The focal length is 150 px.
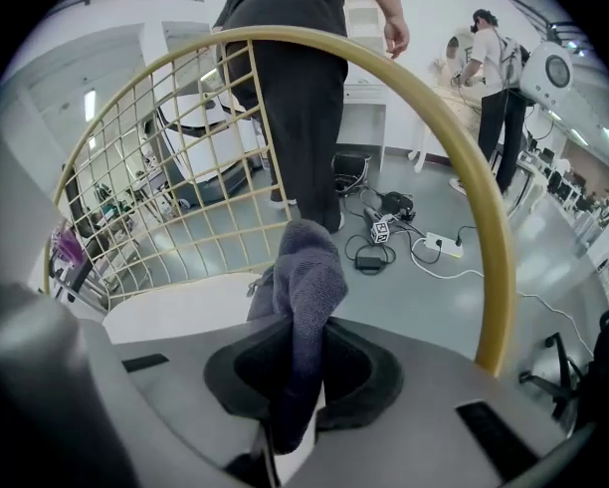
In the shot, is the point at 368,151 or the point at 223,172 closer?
the point at 223,172

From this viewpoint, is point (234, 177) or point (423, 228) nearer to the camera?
point (423, 228)

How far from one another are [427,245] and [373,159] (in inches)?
48.67

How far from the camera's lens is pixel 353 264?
0.708 meters

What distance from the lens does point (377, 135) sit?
1.452 meters

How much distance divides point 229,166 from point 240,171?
123mm

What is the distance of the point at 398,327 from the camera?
49.5 centimetres

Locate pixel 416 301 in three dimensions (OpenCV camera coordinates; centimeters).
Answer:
(48.3, 24.9, 54.1)

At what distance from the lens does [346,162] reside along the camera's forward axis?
3.925 feet

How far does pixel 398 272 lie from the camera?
64.3cm

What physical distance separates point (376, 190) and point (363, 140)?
97.2 centimetres

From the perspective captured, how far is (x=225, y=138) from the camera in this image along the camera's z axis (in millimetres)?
1147

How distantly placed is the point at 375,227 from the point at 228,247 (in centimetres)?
90.3

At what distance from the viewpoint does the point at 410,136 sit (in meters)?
1.265

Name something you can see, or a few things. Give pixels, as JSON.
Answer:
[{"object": "cloth", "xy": [306, 282]}]

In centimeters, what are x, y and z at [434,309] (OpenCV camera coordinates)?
(55.6, 28.2, 49.9)

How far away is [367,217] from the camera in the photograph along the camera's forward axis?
2.631 feet

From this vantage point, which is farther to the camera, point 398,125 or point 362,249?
point 398,125
